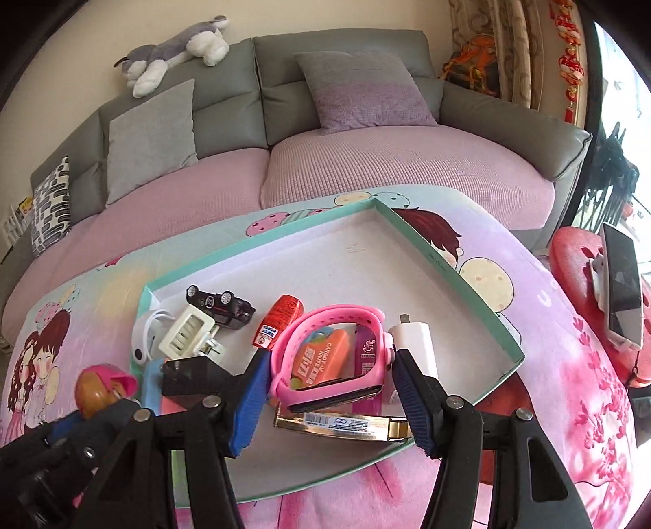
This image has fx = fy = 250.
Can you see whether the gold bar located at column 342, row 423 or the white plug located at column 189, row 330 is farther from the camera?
The white plug

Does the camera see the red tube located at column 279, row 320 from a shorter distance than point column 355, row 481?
No

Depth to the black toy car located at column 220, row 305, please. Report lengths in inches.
About 7.6 in

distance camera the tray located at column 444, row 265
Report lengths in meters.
About 0.201 m

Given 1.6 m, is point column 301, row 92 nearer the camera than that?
Yes

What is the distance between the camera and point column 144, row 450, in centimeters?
About 4.6 cm

